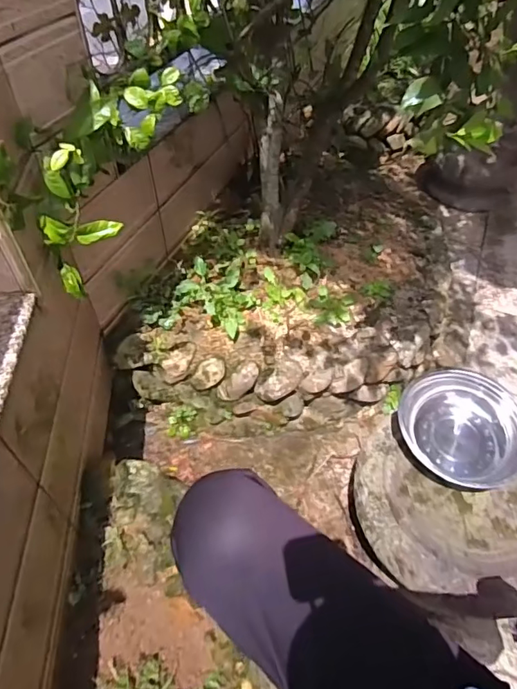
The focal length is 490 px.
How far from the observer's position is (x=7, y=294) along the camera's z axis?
763mm

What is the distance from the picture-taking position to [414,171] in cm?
218.1

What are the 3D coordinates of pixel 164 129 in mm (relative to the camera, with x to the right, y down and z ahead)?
(-221, -509, 1114)

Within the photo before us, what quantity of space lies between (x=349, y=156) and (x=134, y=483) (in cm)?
178.7

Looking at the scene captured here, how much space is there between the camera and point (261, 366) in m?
1.147

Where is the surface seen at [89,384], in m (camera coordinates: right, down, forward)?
(-0.353, 0.079, 1.049)

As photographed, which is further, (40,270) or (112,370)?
(112,370)

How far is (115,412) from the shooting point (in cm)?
123.8

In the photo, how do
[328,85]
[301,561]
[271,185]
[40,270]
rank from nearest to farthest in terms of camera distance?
[301,561] → [40,270] → [328,85] → [271,185]

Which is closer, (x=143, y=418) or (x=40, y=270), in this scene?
(x=40, y=270)

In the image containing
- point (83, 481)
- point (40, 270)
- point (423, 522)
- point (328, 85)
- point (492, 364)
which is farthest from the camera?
point (492, 364)

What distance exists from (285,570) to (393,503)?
53.3cm

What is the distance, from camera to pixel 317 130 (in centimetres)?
112.8

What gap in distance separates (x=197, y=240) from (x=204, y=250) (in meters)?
0.036

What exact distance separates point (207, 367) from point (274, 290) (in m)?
0.297

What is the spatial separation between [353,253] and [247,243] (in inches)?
12.19

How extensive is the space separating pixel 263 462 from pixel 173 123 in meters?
0.848

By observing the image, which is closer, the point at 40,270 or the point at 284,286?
the point at 40,270

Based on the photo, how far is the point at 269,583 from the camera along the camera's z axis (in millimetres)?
444

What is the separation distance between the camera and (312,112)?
117.3 centimetres

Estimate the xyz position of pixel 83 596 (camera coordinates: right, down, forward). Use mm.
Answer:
(-289, 414, 867)

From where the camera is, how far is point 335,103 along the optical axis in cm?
106.7

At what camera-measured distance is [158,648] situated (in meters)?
0.878
